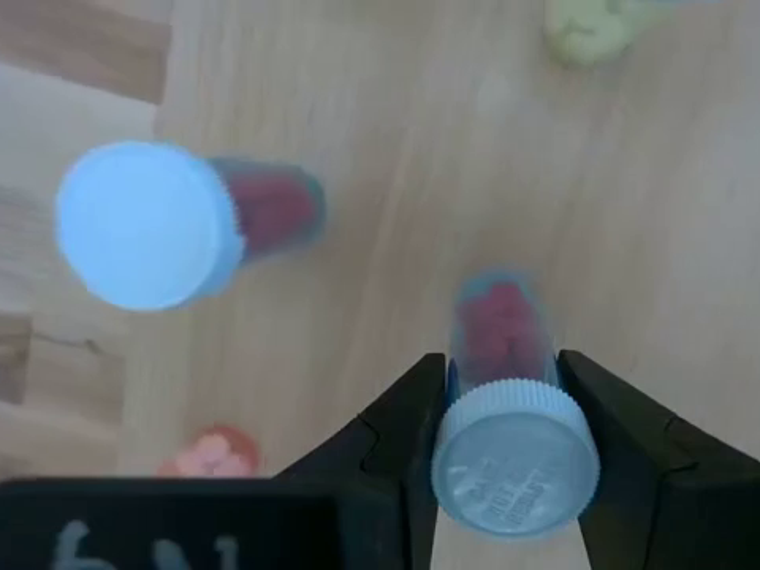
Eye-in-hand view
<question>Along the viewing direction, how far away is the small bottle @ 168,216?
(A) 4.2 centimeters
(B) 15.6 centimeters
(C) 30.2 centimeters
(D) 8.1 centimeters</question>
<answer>D</answer>
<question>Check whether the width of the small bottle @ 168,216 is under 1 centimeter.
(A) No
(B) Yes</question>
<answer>A</answer>
